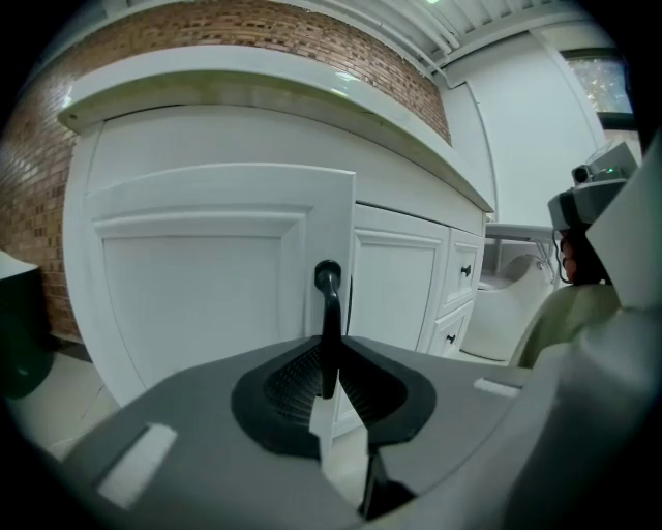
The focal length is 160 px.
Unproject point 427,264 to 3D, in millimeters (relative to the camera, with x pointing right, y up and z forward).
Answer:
(187, -3, 277)

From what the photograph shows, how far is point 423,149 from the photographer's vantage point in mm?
185

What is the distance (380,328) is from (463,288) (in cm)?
36.4

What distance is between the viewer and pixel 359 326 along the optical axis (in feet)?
0.727

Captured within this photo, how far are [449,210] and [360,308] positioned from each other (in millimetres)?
297

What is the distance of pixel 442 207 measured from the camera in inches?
10.88

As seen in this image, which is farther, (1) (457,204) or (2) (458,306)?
(2) (458,306)

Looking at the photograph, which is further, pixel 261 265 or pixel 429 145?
pixel 429 145

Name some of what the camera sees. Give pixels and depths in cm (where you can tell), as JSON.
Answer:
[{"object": "ajar cabinet door", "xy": [197, 280], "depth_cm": 13.1}, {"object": "black handle", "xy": [328, 299]}]

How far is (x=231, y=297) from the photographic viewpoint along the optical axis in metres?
0.145

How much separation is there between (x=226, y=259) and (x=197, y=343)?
0.367ft

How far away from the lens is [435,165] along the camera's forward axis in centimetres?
21.9

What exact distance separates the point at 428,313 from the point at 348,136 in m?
0.364

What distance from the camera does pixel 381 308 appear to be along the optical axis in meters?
0.236

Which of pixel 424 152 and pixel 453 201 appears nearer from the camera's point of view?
pixel 424 152

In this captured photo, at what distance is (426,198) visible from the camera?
0.250 metres

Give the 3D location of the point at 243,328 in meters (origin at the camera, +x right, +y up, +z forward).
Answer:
(-0.093, -0.070, 0.146)

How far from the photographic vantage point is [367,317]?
226mm
